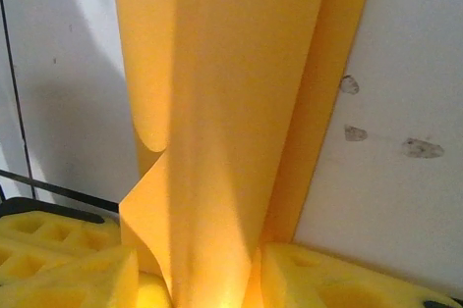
Of right or left, which half of the picture contains the tile at pixel <62, 69>?
Answer: left
To group a napkin with the tile at pixel <62, 69>, which side of the photo, right or left, should it be placed on?
Answer: left
